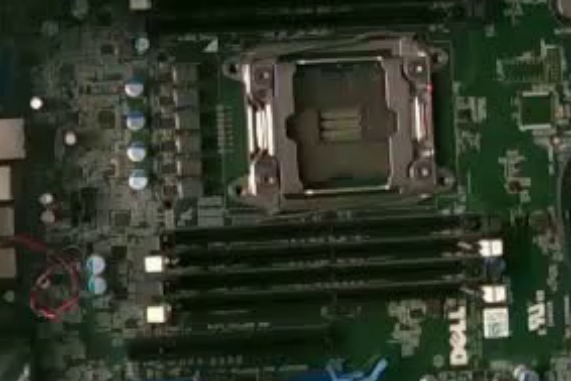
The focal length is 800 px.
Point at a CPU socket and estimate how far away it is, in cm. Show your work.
Location: (339, 107)
Endpoints: (249, 127), (431, 118)
Size in pixels = sqrt((431 - 249)^2 + (127 - 118)^2) = 182 px
Physical size: about 8.3 cm
Depth = focal length * physical size / size in pixels = 800 * 8.3 / 182 = 36.5 cm
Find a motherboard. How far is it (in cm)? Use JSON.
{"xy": [269, 148], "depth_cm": 35.7}
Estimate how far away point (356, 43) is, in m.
0.36
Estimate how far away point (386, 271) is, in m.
0.36
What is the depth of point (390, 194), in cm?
36.2
